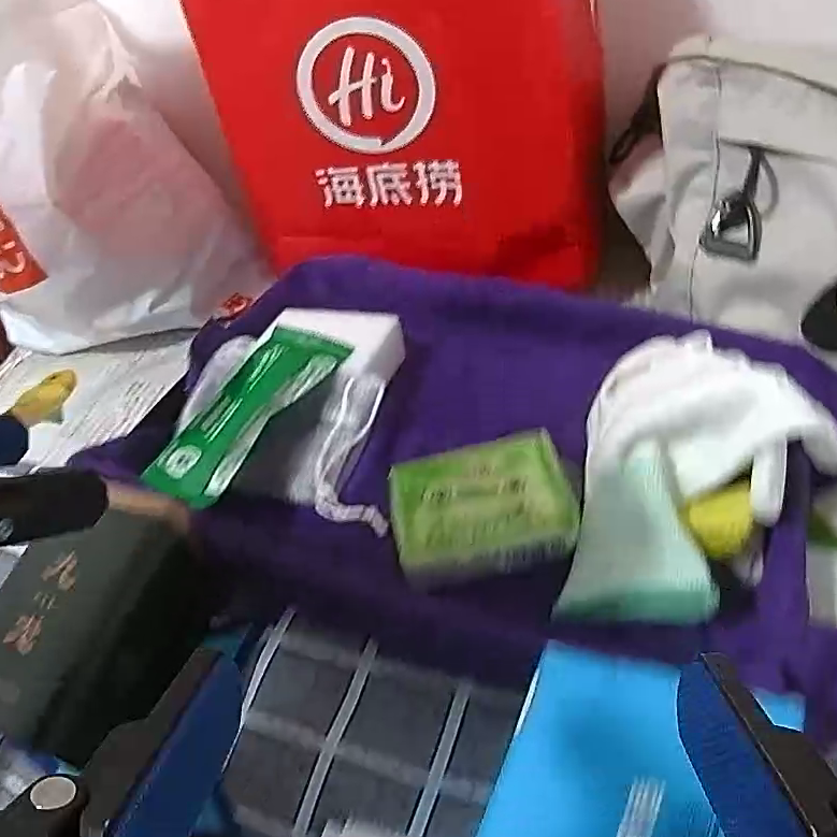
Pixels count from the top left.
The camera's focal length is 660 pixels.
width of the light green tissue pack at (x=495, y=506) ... 0.077m
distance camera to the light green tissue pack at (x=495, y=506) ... 0.276m
